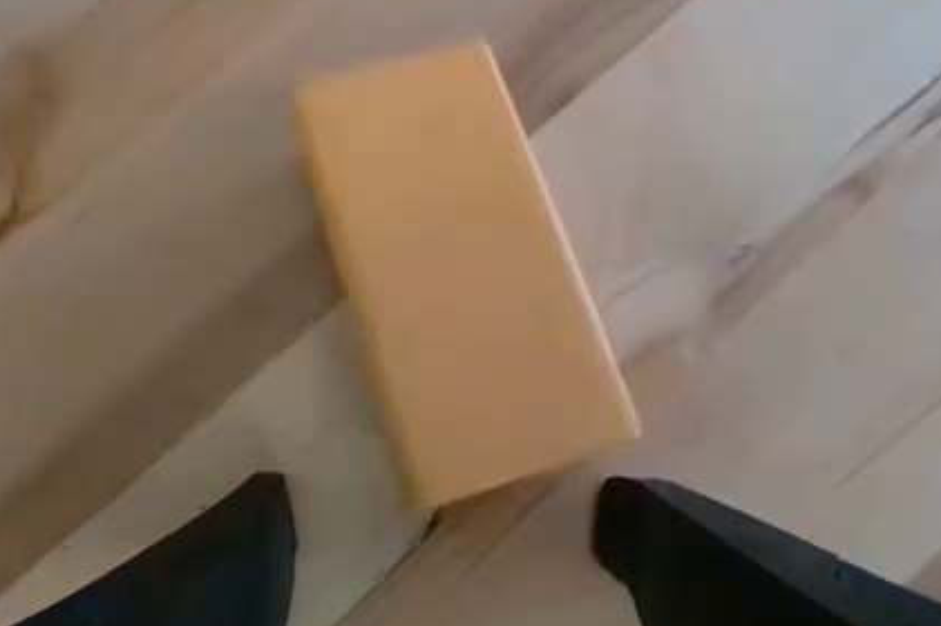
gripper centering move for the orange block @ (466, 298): left: 0 centimetres, up: 4 centimetres
